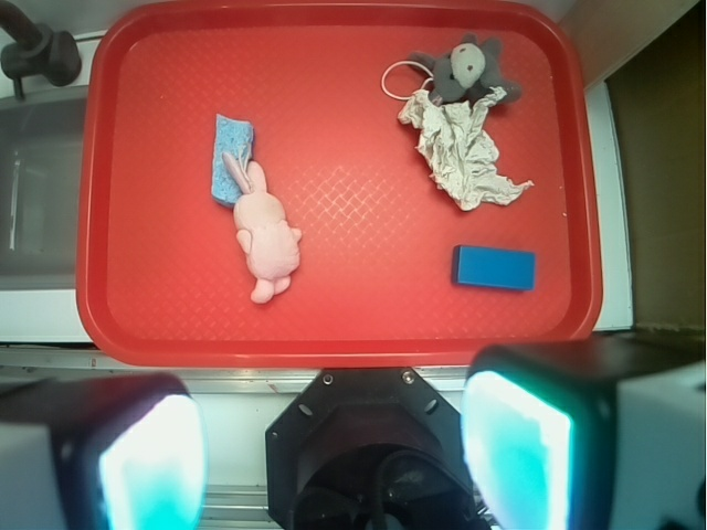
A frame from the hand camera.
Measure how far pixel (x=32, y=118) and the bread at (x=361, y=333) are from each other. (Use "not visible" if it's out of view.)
not visible
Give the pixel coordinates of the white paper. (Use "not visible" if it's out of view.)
(x=461, y=148)
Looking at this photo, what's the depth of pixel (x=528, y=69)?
11.8 in
